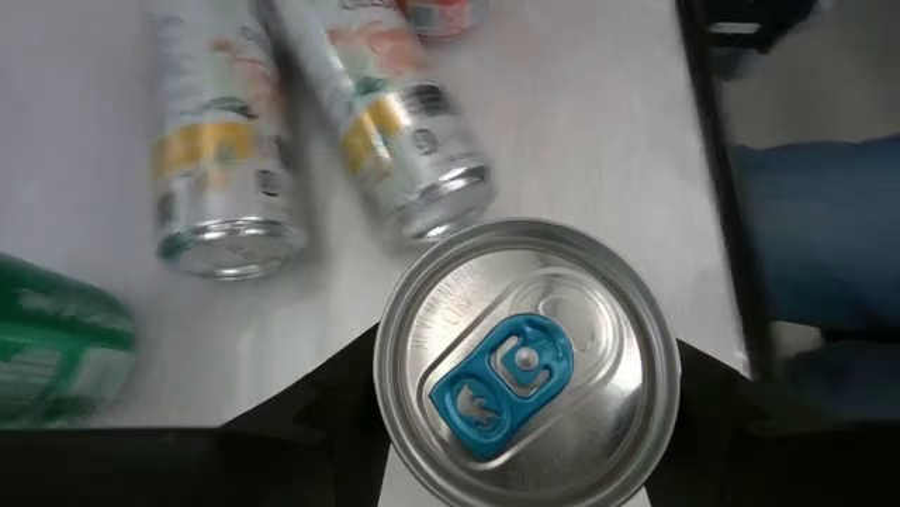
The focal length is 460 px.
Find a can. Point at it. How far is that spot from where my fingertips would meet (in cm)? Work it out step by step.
Where the fingertips would meet: at (496, 337), depth ≈ 11.0 cm
Can: at (529, 371), depth ≈ 7.6 cm
Forward = object depth - fingertip depth = 7.6 - 11.0 = -3.4 cm
Right of the fingertips ≈ 0.2 cm
Down from the fingertips ≈ 0.0 cm
Distance = √(forward² + right² + down²) = √((-3.4)² + 0.2² + 0.0²) = 3.4 cm
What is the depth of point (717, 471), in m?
0.062
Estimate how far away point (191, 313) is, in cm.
20.9
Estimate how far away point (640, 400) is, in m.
0.074
